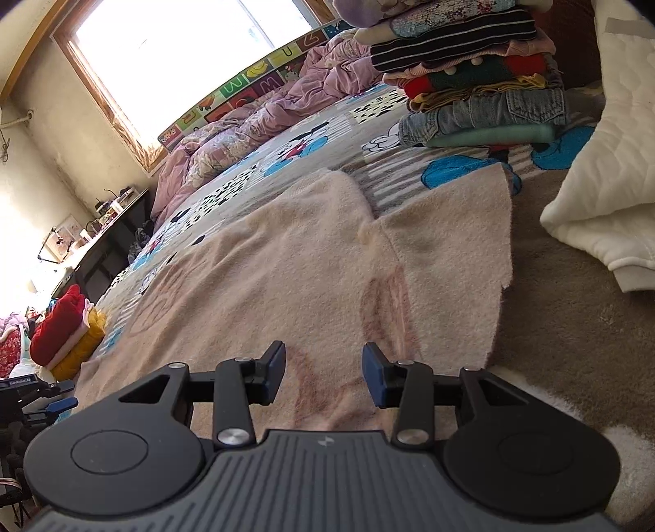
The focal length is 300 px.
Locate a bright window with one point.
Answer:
(172, 53)

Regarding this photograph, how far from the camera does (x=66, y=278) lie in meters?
1.122

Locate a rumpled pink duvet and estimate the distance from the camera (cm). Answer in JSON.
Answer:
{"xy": [254, 127], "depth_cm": 131.5}

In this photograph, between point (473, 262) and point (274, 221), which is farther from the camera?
point (274, 221)

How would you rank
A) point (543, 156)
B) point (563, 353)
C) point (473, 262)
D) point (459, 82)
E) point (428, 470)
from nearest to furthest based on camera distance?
point (428, 470), point (563, 353), point (473, 262), point (543, 156), point (459, 82)

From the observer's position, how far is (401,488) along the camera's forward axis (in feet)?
0.138

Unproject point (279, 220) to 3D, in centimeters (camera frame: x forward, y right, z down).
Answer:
(38.9, -5.7, -7.2)

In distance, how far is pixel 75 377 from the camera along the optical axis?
0.492 meters

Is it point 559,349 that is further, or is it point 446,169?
point 446,169

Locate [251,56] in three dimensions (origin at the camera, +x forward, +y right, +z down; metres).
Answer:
(1.383, -0.417, -1.254)

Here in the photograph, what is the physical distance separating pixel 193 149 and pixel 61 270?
98.8 cm

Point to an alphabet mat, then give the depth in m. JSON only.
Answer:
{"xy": [246, 82], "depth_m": 1.449}

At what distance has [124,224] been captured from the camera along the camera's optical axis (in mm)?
1954

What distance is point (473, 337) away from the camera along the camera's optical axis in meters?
0.143

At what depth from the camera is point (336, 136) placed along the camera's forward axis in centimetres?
65.2

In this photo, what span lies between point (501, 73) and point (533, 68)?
0.126ft

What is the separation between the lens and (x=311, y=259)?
0.287 meters

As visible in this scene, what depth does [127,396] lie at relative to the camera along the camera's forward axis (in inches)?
2.54

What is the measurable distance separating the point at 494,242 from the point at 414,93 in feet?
0.779

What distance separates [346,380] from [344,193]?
226 millimetres
